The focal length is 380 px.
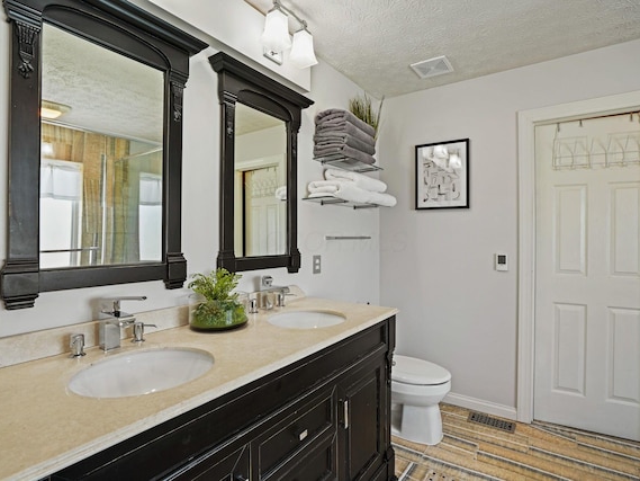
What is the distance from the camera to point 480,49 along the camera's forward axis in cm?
217

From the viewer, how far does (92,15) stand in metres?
1.28

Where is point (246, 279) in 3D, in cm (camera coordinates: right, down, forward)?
(-35, 19, 186)

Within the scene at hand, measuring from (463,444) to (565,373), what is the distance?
0.82m

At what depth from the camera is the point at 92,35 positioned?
51.0 inches

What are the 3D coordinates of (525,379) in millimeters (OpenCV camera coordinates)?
(1318, 885, 2383)

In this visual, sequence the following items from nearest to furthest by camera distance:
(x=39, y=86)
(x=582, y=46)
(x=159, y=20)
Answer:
(x=39, y=86) → (x=159, y=20) → (x=582, y=46)

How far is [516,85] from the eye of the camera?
2.41 m

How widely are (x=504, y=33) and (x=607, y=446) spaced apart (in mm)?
2387

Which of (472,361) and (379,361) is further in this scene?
(472,361)

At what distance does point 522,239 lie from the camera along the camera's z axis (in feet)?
7.81

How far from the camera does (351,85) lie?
2606 mm

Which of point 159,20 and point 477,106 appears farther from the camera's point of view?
point 477,106

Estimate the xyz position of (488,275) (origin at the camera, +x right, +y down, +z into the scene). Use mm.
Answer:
(1134, 234, 2510)

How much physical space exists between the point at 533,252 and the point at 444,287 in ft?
2.02

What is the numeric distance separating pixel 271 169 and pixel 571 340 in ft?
6.96

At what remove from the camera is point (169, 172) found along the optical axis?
150 centimetres

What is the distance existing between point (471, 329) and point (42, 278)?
2389 mm

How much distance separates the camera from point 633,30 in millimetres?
1962

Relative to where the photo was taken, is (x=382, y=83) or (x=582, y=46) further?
(x=382, y=83)

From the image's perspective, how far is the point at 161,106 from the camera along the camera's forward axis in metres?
1.49

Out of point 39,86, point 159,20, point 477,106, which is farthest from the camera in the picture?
point 477,106

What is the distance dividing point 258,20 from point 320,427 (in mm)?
1756
